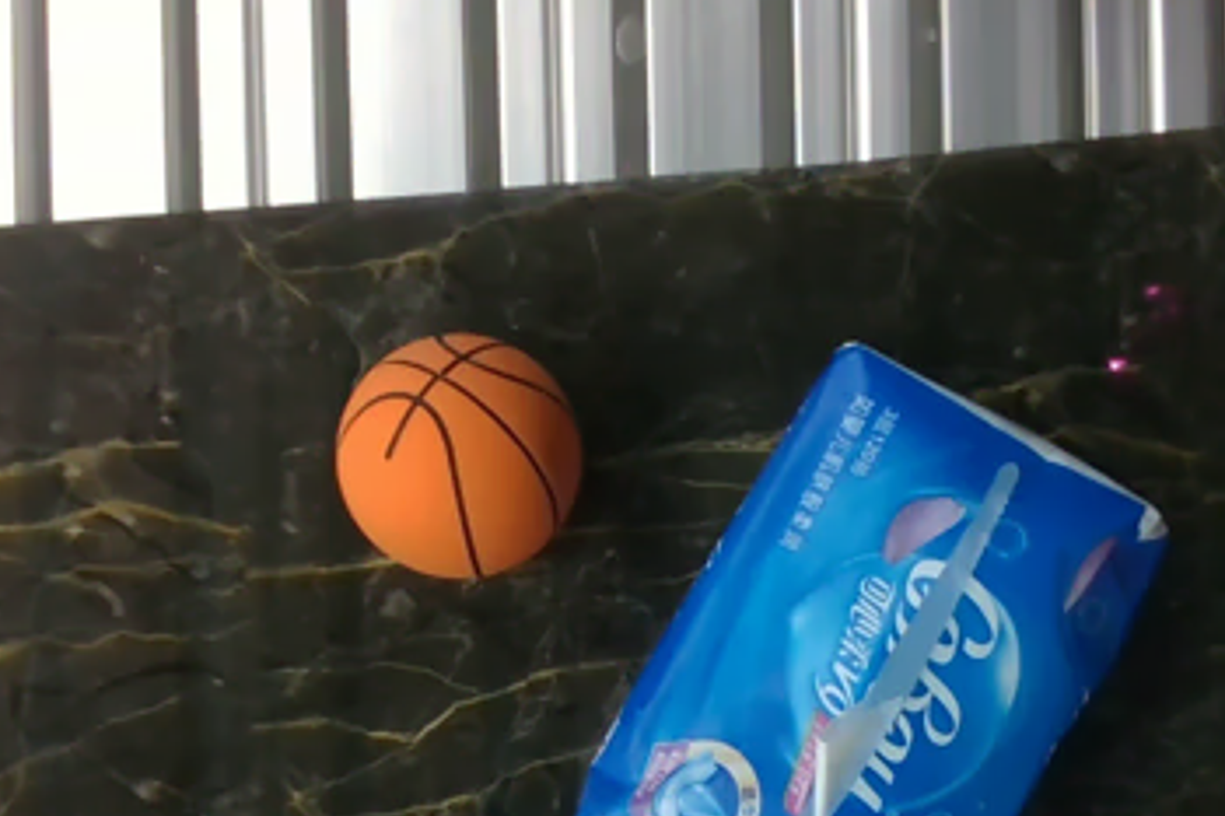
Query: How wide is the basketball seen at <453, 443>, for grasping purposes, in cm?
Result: Somewhere near 5.7 cm.
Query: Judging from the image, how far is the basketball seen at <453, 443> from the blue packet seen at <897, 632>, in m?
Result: Roughly 0.113 m.
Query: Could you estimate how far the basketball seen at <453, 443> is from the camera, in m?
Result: I'd estimate 0.365 m.
